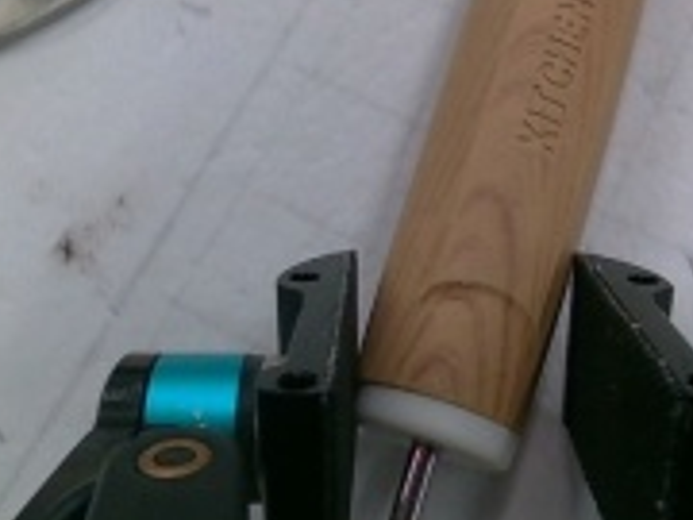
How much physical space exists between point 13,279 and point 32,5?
4.3 centimetres

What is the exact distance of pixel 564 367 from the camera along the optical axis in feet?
0.345

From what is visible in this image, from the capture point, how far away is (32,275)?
4.80 inches

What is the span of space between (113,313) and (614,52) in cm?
7.9

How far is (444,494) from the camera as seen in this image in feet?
0.357

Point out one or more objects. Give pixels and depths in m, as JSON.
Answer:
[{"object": "handle", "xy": [521, 152], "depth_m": 0.108}]

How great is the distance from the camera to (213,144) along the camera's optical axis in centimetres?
12.6

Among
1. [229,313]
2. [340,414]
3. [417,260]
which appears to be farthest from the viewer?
[229,313]

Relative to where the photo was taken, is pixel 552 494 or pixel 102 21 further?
pixel 102 21

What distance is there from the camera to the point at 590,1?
11.5 centimetres

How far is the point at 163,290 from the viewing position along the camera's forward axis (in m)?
0.120

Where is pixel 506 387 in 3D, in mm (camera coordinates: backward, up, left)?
(-89, -14, -17)

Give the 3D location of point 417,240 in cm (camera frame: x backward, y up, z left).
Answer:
(-9.7, 0.2, -0.8)

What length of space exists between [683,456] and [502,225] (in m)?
0.034

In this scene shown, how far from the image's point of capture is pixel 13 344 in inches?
4.68

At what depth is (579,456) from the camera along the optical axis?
0.343ft

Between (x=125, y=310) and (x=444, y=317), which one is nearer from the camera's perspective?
(x=444, y=317)

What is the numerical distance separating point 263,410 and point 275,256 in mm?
52
